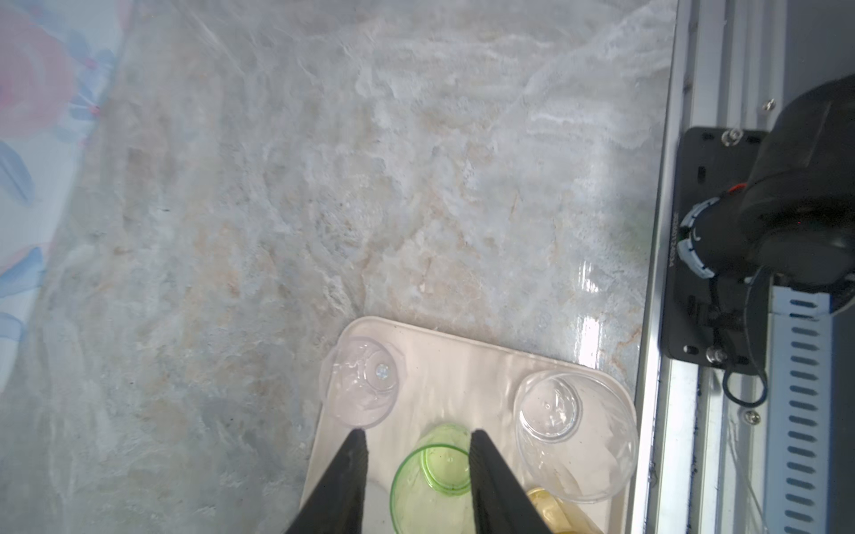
Still short of the tray near (462, 360) after the jaws advance 0.094 m straight ahead?
Answer:
Yep.
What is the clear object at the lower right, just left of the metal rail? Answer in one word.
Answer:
Cup
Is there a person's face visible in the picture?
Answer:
No, there isn't.
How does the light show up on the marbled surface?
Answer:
It is a bit shiny, with bright white reflections toward the right side.
Find the left/right offset of the tray near (462, 360) relative to the tips of the gripper. Use a full sentence.
Answer:
The left/right gap between the gripper fingers and the tray near (462, 360) measures 0.038 m to the right.
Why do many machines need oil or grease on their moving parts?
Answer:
Lubrication reduces friction and wear between the parts as they move.
